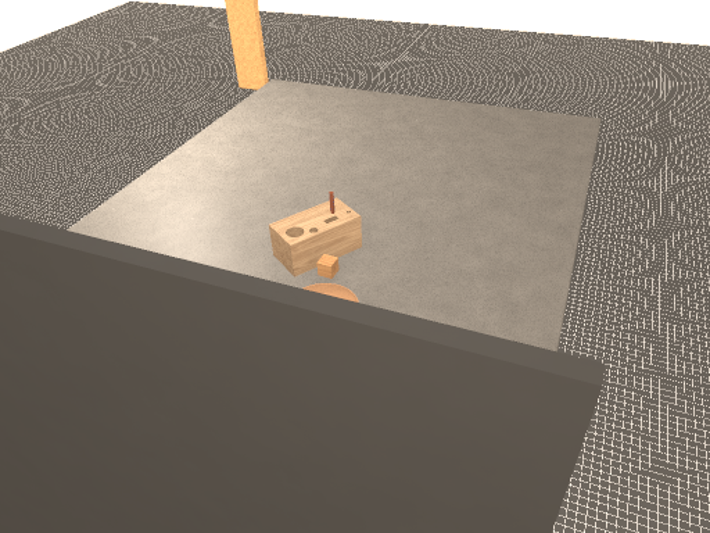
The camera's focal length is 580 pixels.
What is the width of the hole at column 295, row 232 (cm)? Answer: 3.6 centimeters.
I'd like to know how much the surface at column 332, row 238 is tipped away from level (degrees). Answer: 90 degrees.
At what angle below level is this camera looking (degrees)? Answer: 38 degrees.
